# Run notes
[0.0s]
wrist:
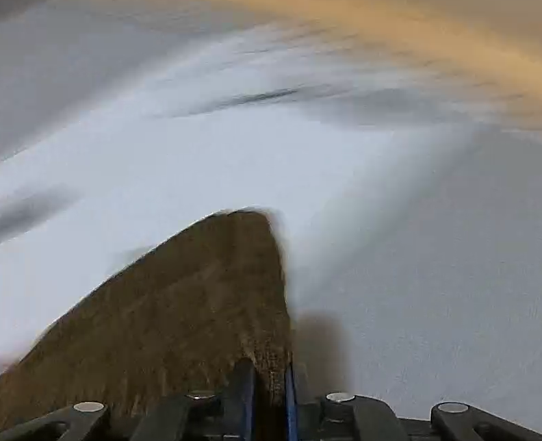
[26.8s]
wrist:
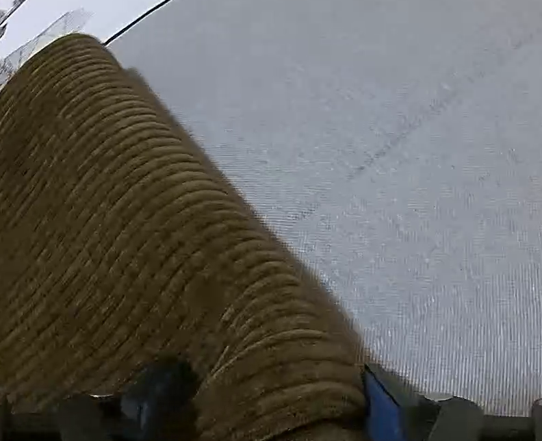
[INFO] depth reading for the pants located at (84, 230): 180 millimeters
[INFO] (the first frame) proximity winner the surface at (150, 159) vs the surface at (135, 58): the surface at (150, 159)
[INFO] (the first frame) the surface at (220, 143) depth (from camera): 430 millimeters
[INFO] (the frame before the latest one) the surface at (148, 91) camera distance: 515 millimeters
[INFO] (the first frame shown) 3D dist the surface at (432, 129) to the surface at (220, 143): 182 millimeters
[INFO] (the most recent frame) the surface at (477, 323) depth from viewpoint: 169 millimeters
